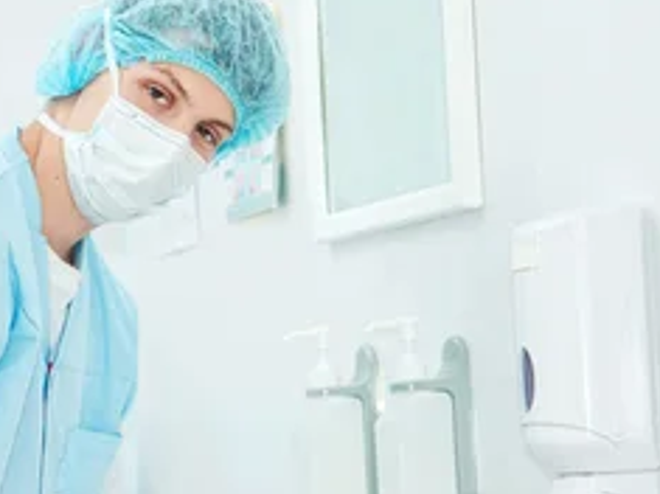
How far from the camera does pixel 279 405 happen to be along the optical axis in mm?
2095

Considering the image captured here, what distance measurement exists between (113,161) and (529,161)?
0.37 metres

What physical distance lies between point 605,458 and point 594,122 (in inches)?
11.4

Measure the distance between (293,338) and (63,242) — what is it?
1.31 ft

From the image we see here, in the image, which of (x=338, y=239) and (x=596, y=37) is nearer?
(x=596, y=37)

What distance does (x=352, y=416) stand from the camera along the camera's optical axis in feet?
5.91

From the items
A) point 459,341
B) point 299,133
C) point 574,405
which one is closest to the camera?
point 574,405

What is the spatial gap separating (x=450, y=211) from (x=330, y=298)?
11.2 inches

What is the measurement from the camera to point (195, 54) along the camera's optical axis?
1.59 m

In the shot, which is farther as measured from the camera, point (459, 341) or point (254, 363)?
point (254, 363)

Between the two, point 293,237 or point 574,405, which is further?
point 293,237

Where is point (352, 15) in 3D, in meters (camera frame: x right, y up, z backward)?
(0.02, 0.24, -1.92)

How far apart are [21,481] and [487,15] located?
60cm

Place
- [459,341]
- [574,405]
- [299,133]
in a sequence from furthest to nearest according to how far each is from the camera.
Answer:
[299,133] → [459,341] → [574,405]

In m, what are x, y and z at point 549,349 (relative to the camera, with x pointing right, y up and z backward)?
(0.17, -0.08, -1.46)

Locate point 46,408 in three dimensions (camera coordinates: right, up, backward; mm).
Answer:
(-255, -145, -1629)

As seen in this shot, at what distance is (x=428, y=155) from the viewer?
177cm

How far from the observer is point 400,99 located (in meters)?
1.83

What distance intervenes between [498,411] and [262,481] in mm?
548

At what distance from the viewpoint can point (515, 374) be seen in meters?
1.63

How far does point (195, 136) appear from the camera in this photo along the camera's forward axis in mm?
1622

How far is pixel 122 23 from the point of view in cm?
160

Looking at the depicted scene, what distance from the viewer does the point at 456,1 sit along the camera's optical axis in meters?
1.72
